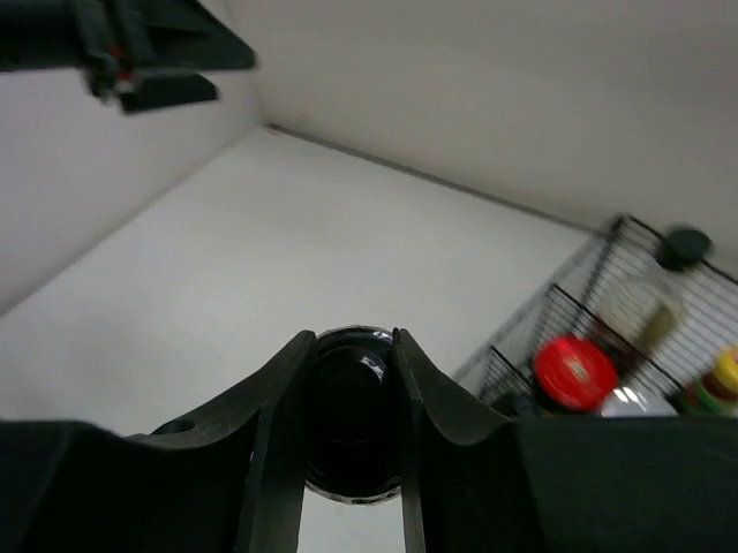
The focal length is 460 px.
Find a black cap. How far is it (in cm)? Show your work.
Location: (685, 247)
Opposite edges: (666, 236), (698, 263)
Size in the image = sqrt((698 - 666)**2 + (263 - 236)**2) = 42 px
True size ~ 2.8 cm
Distance from the camera = focal length * true size / size in the image = 460 * 2.8 / 42 = 30.7 cm
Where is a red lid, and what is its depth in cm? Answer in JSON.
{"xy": [574, 373], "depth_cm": 38.0}
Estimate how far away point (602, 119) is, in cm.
60.5
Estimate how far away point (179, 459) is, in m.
0.04
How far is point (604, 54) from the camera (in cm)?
55.1
